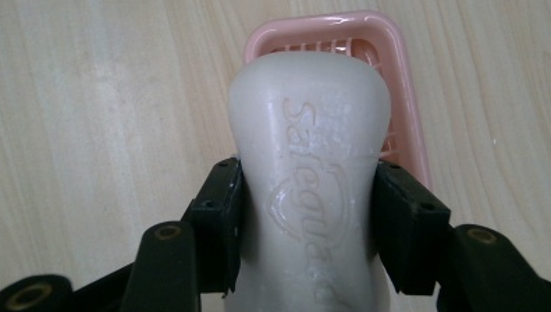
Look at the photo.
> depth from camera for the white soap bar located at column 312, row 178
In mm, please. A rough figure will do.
71 mm
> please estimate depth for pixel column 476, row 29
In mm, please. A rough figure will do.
196 mm
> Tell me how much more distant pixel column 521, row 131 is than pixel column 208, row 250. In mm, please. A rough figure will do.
128 mm
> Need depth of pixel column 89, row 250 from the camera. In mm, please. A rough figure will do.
169 mm
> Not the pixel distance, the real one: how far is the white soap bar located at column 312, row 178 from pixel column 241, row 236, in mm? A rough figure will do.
25 mm
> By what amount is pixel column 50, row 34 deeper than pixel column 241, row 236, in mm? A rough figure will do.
95 mm
